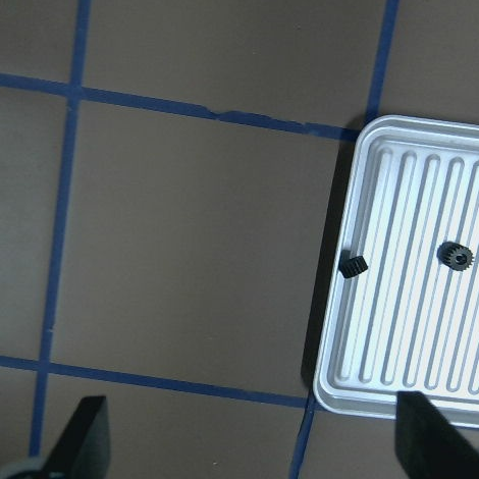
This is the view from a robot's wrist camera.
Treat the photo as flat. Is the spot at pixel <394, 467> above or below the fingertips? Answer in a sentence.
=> In the photo, the spot at pixel <394, 467> is below the fingertips.
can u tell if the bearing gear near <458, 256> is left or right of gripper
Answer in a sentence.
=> In the photo, the bearing gear near <458, 256> is found to the right of the gripper.
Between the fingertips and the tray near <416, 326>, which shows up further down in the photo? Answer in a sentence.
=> The fingertips are further down in the photo.
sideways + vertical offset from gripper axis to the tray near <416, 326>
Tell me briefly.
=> Move 16.7cm right and 5.3cm down.
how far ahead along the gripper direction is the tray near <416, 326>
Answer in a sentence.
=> The gripper's remaining advance to be level with the tray near <416, 326> is 25.7cm.
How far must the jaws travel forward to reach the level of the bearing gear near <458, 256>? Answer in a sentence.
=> For the fingertips to be even with the bearing gear near <458, 256>, the arm must advance 24.7cm.
